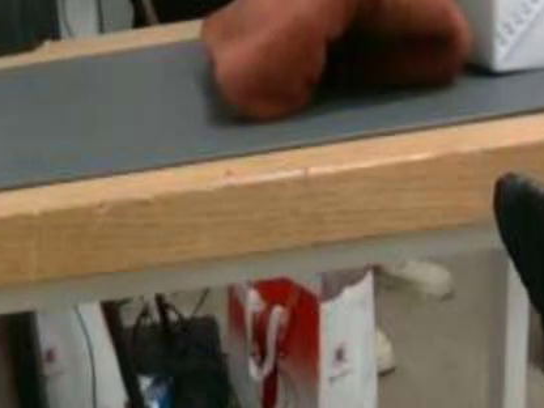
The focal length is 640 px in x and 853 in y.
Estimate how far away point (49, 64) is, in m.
0.65
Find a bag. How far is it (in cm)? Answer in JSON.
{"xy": [300, 335], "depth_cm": 129.5}
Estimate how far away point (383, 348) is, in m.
1.58
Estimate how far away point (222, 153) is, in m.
0.27
